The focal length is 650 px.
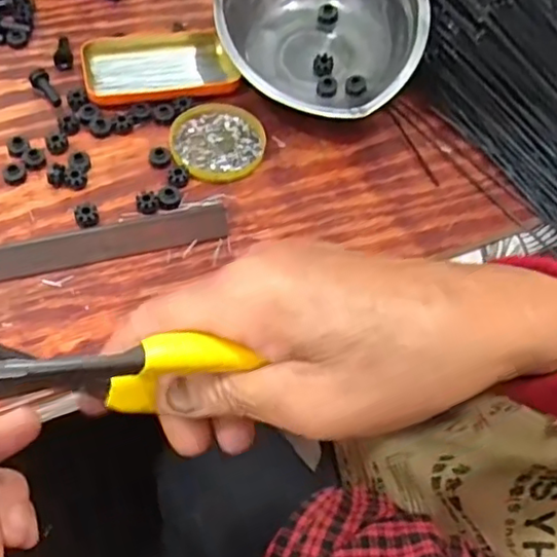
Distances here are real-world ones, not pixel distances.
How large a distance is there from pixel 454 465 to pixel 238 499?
408mm

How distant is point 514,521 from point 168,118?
0.578 metres

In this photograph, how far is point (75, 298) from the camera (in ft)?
1.591

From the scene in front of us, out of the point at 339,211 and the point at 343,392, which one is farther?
the point at 339,211

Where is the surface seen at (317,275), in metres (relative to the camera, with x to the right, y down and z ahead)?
(0.012, -0.001, 0.207)

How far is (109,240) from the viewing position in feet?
1.678

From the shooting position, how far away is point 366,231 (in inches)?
21.86

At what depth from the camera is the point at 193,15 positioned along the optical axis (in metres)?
0.688

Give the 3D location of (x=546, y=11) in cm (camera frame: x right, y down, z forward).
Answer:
(26.7, -26.7, 68.8)

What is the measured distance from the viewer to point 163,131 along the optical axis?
589 millimetres

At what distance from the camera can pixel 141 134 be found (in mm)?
587

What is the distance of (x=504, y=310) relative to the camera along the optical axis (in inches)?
8.25

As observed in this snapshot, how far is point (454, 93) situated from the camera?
0.640 m

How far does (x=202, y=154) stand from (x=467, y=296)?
0.406 m

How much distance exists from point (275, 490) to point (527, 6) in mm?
541

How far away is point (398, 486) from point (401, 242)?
1.905 feet

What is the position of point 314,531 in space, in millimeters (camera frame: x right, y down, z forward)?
(30, 209, 530)

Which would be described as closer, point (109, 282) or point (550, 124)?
point (109, 282)

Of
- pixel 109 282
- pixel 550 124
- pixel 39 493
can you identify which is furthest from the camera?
pixel 39 493

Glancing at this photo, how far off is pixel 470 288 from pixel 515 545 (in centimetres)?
63.1

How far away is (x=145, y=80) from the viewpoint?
24.67 inches

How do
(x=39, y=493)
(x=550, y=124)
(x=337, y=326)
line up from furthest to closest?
(x=39, y=493)
(x=550, y=124)
(x=337, y=326)

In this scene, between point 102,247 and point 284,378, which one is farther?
point 102,247
